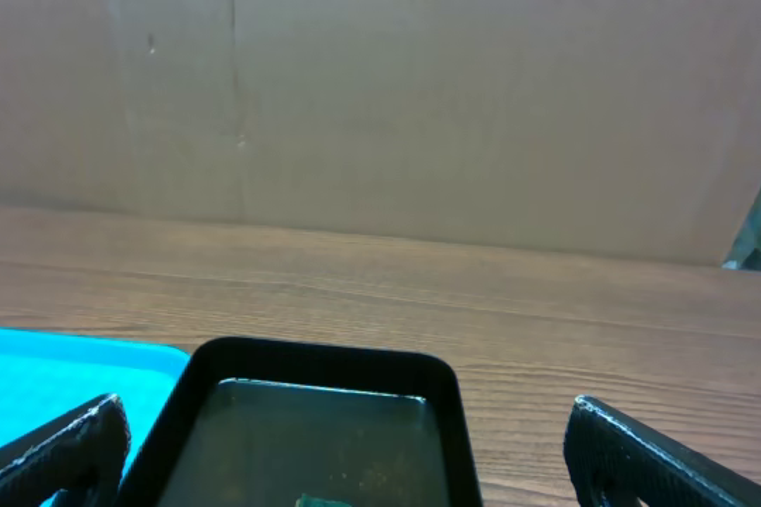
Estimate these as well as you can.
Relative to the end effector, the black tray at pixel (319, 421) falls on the left.
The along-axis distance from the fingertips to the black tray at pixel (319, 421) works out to 17.2 centimetres.
